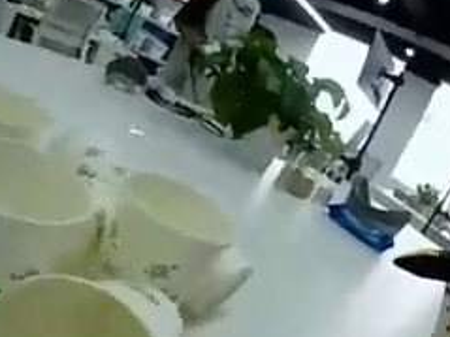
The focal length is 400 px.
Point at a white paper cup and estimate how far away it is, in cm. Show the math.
Position in the image: (166, 238)
Opposite edges: (113, 215), (218, 257)
Apparent size = √((218 - 113)² + (257 - 215)²) = 113 px
Real size ≈ 5.7 cm
Depth = focal length · real size / apparent size = 400 · 5.7 / 113 = 20.2 cm
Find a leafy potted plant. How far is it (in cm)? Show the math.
Position in the image: (262, 96)
Opposite edges: (241, 38), (308, 156)
Apparent size = √((308 - 241)² + (156 - 38)²) = 136 px
Real size ≈ 32.0 cm
Depth = focal length · real size / apparent size = 400 · 32.0 / 136 = 94.1 cm
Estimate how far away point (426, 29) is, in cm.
407.5
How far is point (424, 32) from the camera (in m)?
4.219
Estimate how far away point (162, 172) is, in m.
0.571
